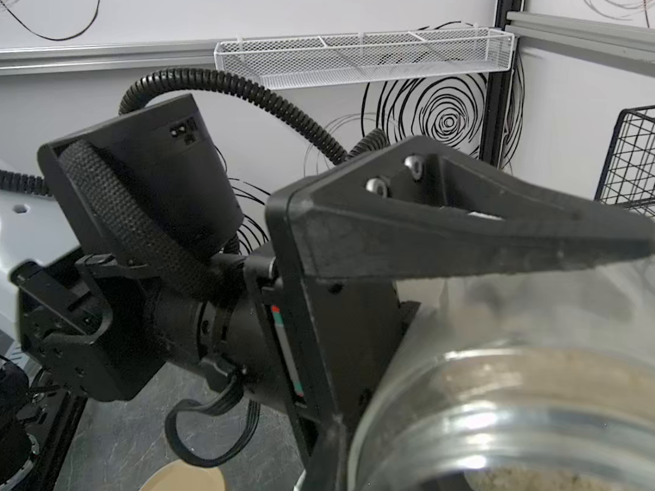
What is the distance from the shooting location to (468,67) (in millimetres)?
600

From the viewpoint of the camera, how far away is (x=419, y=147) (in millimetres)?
129

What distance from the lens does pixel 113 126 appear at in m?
0.146

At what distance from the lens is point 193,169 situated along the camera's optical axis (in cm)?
16.6

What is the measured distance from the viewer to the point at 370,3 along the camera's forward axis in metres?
0.605

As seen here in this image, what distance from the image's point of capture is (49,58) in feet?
1.885

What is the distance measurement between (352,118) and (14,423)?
58.9 centimetres

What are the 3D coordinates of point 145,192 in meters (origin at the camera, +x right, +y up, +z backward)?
(-0.066, 0.019, -0.155)

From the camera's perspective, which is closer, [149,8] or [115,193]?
[115,193]

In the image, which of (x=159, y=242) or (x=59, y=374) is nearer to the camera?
(x=159, y=242)

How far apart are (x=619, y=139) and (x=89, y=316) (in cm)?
36.7

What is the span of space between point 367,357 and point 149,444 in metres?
0.517

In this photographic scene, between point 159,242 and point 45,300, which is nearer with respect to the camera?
point 159,242

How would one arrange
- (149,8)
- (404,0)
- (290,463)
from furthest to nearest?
(404,0) > (149,8) > (290,463)

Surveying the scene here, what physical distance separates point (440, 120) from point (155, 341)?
657mm

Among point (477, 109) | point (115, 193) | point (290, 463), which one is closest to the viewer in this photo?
point (115, 193)

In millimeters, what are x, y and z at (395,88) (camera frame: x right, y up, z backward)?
(124, 264, -686)

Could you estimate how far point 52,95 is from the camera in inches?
24.06

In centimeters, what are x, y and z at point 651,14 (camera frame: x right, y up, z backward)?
(38.2, 25.4, -41.3)

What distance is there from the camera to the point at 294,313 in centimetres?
11.6

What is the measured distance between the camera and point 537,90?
0.630 meters

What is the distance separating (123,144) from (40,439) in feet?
1.805

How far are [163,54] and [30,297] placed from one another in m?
0.482
